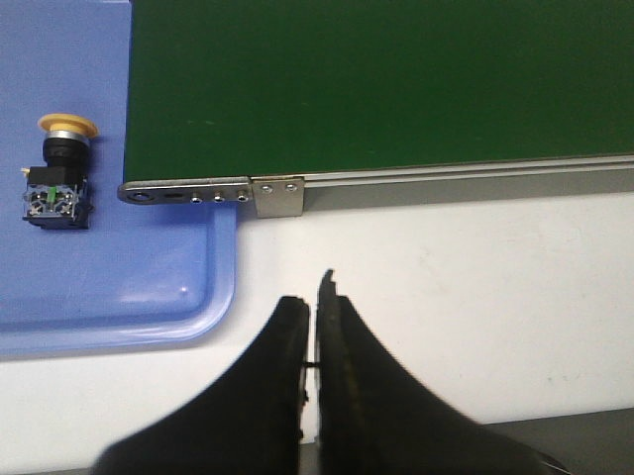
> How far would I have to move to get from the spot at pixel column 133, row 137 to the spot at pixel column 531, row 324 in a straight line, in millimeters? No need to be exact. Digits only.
303
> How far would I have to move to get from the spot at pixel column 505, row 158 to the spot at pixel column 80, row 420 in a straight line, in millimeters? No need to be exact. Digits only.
319
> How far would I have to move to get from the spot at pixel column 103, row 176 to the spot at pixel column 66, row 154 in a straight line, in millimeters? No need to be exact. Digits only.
32
